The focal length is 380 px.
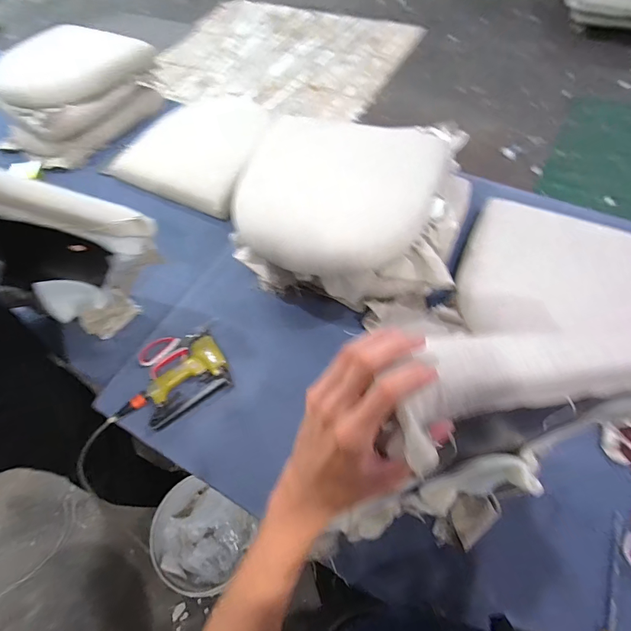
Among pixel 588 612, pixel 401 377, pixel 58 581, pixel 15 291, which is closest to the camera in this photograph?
pixel 401 377

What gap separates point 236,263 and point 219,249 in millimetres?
61

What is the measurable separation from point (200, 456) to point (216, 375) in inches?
6.51

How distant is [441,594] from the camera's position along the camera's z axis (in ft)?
2.001

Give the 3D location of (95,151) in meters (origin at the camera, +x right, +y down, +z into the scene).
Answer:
(-0.771, -0.576, 1.343)

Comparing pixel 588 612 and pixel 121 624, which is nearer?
pixel 588 612

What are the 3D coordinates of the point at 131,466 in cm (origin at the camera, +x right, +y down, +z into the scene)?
(-53.6, 44.0, 111.9)

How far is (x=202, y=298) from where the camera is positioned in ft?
3.213

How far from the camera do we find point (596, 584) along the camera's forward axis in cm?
60.6

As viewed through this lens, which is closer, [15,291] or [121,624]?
[15,291]

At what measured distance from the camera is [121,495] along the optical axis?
1089 millimetres

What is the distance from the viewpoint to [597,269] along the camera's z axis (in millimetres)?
835

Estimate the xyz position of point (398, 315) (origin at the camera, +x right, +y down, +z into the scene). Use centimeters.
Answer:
(19.1, -0.1, 88.2)

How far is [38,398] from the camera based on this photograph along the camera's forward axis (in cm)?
85.9

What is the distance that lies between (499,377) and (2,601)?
6.106ft

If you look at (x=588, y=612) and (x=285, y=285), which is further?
(x=285, y=285)

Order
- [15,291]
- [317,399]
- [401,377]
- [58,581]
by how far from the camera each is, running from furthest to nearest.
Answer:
[58,581] > [15,291] > [317,399] > [401,377]

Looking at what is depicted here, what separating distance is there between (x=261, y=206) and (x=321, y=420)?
2.020 ft

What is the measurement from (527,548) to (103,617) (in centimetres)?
140.9

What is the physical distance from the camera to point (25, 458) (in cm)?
83.2

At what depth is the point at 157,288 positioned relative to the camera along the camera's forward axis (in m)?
0.987

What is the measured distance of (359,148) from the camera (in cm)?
82.9

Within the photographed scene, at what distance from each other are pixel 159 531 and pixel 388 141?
1211mm
